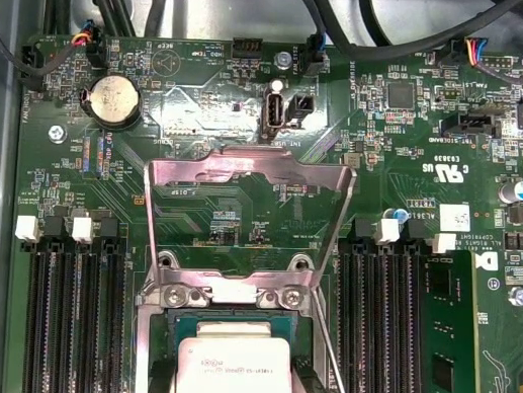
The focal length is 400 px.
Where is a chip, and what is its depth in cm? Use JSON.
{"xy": [400, 90], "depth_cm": 17.4}
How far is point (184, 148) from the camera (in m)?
0.169
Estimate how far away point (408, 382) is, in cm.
15.8
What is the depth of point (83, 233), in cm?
14.5
